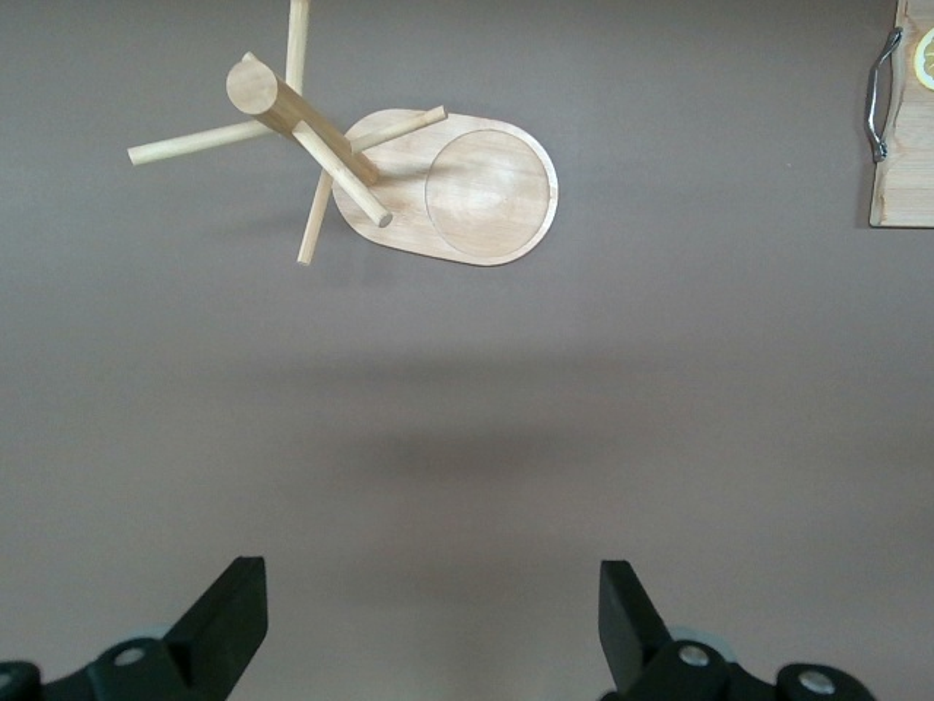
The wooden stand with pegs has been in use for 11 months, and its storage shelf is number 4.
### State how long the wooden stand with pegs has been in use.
The wooden stand has been in use for 11 months.

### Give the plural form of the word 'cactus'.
The plural of 'cactus' is 'cacti', though 'cactuses' is also accepted.

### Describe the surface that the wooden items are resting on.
A plain, smooth grey surface.

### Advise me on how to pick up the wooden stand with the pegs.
Grip it firmly by the thick central post and lift it steadily, taking care not to knock the protruding pegs.

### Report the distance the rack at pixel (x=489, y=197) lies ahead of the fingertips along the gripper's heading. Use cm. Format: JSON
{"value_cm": 40.4}

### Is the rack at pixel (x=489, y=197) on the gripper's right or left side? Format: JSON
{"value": "right"}

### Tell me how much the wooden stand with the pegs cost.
I can't tell what the wooden stand cost from a photo.

